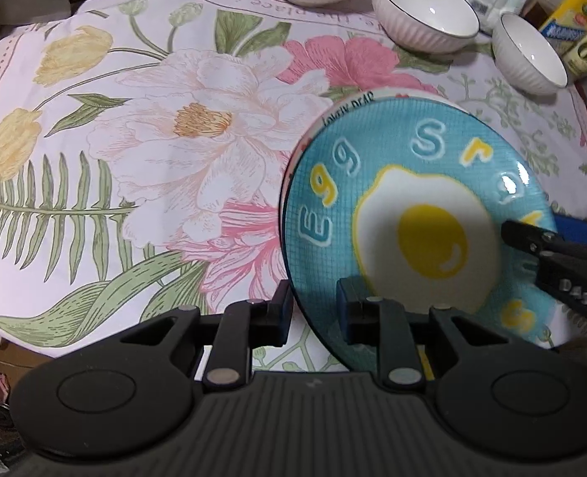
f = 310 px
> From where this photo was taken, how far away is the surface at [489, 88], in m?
0.266 meters
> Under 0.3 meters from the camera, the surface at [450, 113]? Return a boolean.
true
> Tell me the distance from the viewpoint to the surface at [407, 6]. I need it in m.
0.250 meters
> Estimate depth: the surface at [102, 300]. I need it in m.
0.186 meters
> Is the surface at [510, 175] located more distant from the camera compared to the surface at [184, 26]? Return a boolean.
false
